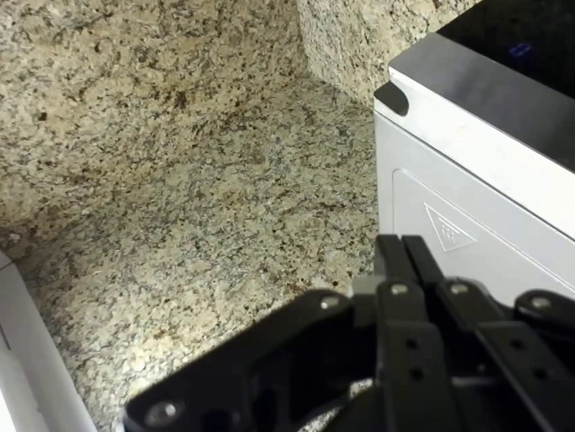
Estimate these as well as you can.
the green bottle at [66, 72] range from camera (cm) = no green bottle in view
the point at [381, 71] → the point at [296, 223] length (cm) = 26.4
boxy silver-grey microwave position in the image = [572, 148]
